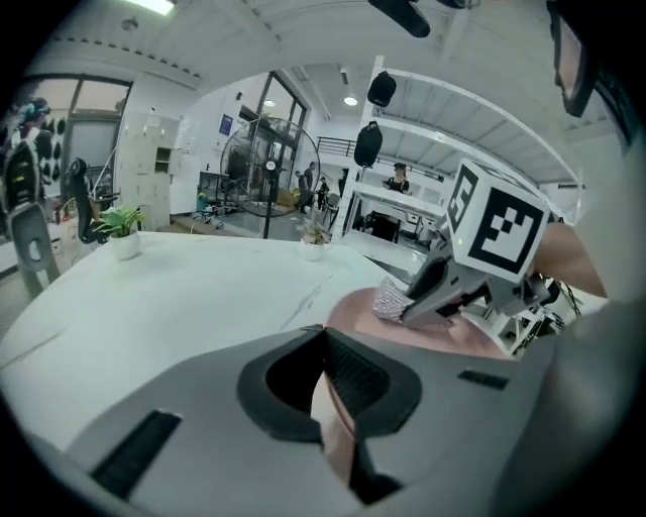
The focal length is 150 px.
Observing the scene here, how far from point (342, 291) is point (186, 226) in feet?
8.715

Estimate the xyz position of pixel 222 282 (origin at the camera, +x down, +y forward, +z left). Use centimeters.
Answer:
(4.2, 20.4, 15.0)

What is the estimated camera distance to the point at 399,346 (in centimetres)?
7.0

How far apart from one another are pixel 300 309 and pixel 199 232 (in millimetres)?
2341

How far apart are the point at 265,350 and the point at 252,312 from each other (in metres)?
0.119

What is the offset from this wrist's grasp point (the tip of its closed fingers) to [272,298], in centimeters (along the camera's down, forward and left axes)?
(0.8, 9.4, 7.8)

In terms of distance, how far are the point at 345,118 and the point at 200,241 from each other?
6.772 meters

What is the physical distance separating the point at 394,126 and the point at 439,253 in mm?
913

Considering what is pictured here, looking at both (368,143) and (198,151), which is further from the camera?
(198,151)

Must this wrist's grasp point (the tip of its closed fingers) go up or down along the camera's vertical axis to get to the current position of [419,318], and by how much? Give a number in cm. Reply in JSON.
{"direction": "down", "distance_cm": 2.2}

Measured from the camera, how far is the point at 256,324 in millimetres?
155

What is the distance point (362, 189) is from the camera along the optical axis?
2.751 feet

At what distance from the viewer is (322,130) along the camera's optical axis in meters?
5.081

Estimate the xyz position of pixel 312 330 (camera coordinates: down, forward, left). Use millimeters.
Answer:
(56, 104, 7)

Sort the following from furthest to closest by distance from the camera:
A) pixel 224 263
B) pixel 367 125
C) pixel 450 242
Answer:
1. pixel 367 125
2. pixel 224 263
3. pixel 450 242

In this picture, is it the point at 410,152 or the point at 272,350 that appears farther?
the point at 410,152

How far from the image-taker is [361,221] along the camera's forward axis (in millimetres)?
1878

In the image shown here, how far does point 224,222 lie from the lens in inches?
80.67

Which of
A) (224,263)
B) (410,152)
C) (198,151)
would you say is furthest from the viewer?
(198,151)

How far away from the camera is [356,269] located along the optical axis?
1.223 feet

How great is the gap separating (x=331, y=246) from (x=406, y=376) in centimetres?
45.4

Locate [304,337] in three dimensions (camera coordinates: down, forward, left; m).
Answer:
(0.055, 0.092, 0.012)

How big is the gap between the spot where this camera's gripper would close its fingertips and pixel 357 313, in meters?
0.093

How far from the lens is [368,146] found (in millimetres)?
701

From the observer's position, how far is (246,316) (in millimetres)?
162

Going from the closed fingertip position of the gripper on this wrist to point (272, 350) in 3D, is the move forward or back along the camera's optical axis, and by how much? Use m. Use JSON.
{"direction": "back", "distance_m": 0.042}

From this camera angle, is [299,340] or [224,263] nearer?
[299,340]
